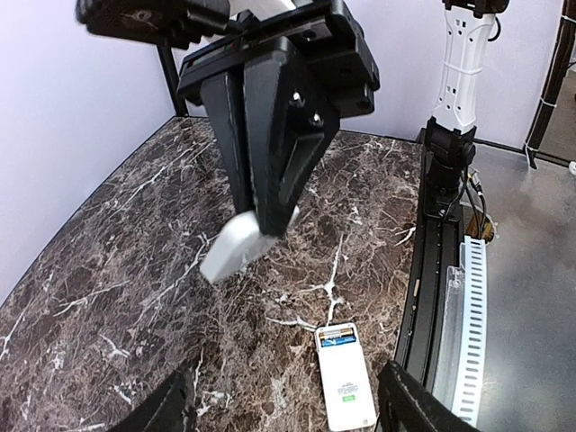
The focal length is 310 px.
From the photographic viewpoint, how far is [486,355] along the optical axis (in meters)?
0.319

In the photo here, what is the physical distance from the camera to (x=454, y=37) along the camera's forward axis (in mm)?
327

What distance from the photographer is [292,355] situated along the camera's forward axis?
1.203ft

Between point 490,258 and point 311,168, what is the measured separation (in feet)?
1.410

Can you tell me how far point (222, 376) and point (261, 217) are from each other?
30.5 centimetres

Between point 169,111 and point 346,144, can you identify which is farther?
point 169,111

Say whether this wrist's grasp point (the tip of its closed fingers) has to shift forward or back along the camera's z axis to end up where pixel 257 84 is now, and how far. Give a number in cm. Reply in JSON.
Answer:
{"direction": "forward", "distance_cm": 3.3}

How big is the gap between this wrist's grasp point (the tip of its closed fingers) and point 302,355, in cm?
30.1

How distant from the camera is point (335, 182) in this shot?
58.5 cm

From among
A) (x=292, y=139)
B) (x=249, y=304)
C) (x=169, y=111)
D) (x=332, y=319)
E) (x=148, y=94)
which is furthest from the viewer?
(x=169, y=111)

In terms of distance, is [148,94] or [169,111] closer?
[148,94]

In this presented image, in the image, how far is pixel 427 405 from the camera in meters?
0.062

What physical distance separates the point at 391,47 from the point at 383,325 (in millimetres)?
573

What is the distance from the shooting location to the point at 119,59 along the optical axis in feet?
2.204

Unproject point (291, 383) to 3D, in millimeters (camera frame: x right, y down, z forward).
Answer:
(13, 204, 341)

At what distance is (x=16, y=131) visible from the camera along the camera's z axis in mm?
463

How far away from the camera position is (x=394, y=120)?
708mm

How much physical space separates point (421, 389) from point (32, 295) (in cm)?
66.6

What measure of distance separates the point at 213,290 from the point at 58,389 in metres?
0.305

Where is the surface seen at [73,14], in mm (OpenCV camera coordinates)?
(-481, -470, 496)

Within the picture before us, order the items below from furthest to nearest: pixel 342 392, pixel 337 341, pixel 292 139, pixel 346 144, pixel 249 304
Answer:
pixel 346 144 → pixel 249 304 → pixel 337 341 → pixel 342 392 → pixel 292 139

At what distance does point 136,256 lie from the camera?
1.667 feet

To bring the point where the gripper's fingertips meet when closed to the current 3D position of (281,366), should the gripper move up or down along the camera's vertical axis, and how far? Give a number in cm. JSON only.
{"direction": "down", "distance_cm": 13.4}

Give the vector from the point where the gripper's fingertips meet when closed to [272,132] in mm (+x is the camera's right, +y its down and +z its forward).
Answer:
(-6, -90, 35)

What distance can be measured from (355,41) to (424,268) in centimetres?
39.0

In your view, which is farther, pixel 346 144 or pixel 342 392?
pixel 346 144

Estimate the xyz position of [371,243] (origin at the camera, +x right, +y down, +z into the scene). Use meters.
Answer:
(0.145, 0.042, 0.476)
